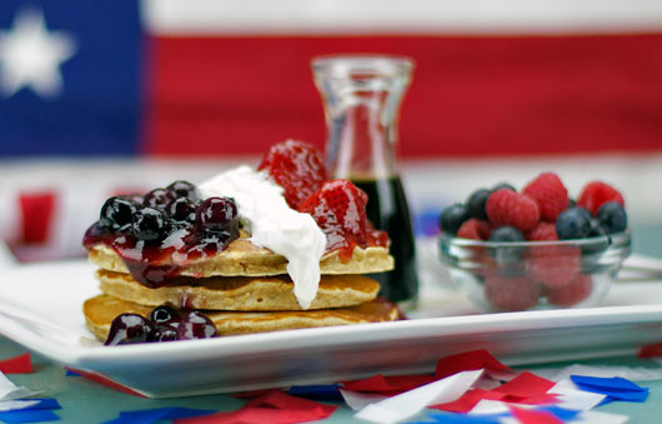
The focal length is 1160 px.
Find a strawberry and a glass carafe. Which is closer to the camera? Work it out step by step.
Strawberry: at (340, 215), depth ≈ 40.9 cm
Glass carafe: at (372, 150), depth ≈ 48.9 cm
Depths: 40.9 < 48.9
Answer: strawberry
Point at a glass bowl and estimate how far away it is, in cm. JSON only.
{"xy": [535, 272], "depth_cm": 44.2}
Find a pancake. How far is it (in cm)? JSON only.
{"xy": [247, 319], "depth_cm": 39.1}
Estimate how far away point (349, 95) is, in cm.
48.3
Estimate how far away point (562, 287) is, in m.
0.45
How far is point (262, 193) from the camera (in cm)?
42.3
